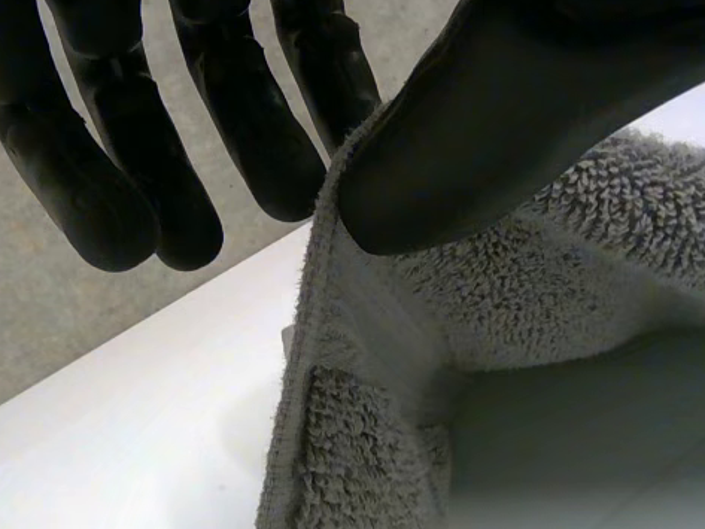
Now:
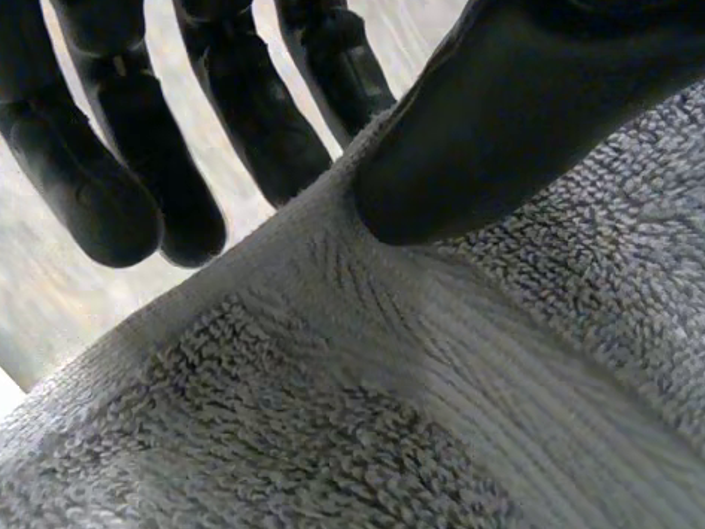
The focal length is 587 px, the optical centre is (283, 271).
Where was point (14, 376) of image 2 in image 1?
out of view
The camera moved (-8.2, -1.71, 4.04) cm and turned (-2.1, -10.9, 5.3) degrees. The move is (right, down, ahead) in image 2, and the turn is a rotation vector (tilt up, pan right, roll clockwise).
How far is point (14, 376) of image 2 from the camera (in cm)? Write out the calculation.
In image 1: out of view, so can't triangulate
Depth ≈ 63.9 cm
